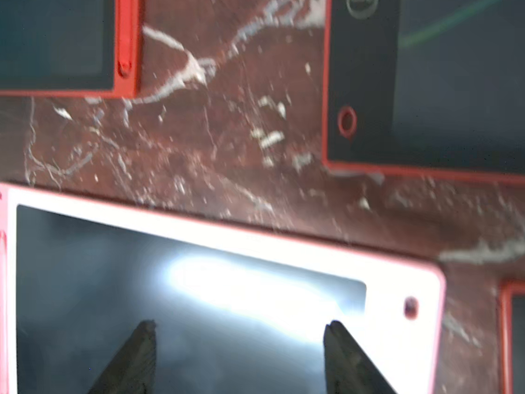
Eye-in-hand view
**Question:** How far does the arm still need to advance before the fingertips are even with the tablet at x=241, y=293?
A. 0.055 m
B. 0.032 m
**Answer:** A.

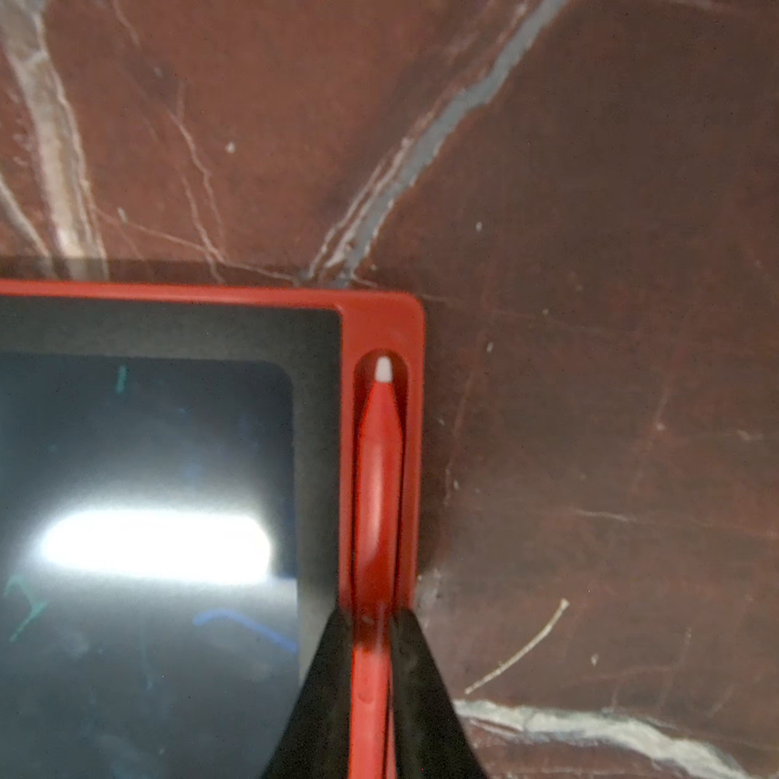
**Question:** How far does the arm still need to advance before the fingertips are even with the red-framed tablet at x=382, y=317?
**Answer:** 0.014 m.

